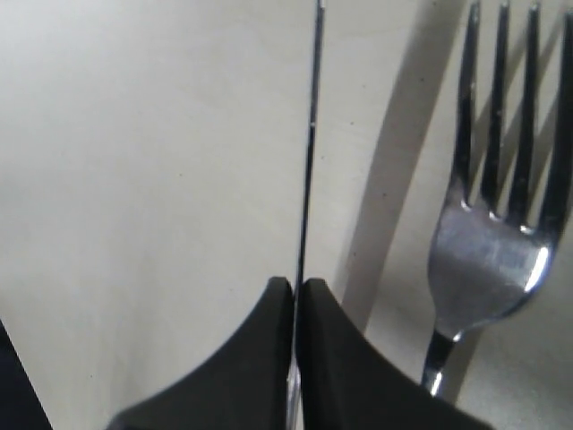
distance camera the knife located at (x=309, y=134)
The knife located at (x=309, y=134) sits about 131 mm away.
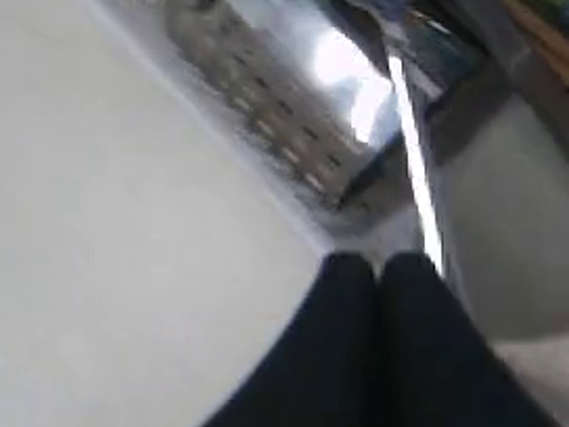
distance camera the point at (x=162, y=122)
The point at (x=162, y=122) sits about 343 mm away.
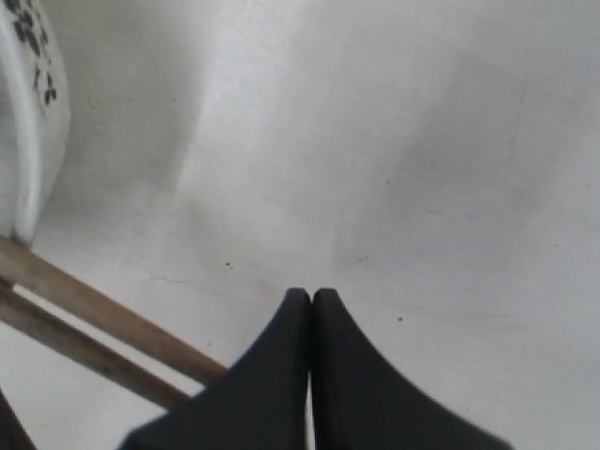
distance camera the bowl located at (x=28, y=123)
The bowl located at (x=28, y=123) sits about 86 mm away.
